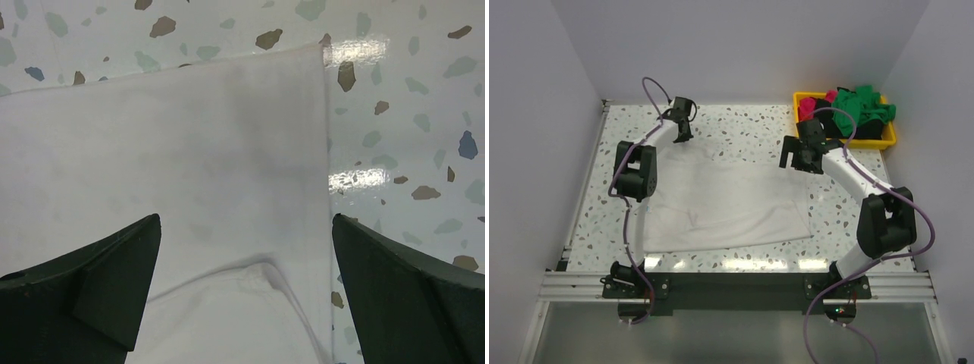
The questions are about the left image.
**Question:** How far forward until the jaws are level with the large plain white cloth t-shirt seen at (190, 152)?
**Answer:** 9.3 centimeters.

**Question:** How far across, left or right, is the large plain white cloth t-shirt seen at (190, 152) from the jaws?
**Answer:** Left 4.6 centimeters.

